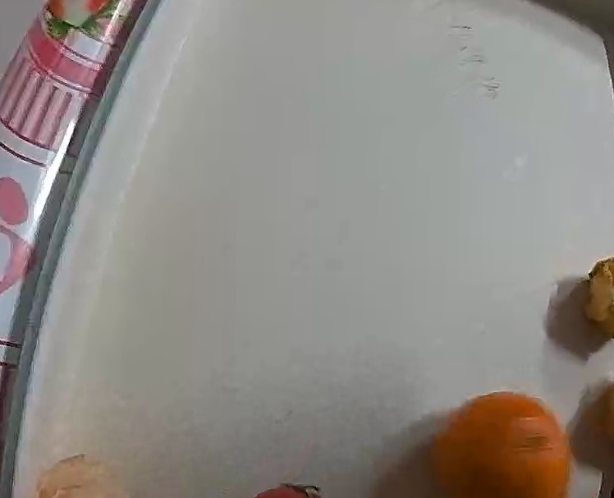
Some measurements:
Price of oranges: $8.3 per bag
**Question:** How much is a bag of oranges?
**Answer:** $8.3

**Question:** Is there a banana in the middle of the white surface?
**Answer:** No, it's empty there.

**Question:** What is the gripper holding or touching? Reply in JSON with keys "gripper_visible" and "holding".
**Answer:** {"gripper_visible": false, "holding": null}

**Question:** Is pixel [82, 429] located more distant from the camera compared to pixel [272, 51]?
**Answer:** No

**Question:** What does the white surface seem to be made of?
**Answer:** Plastic, it seems

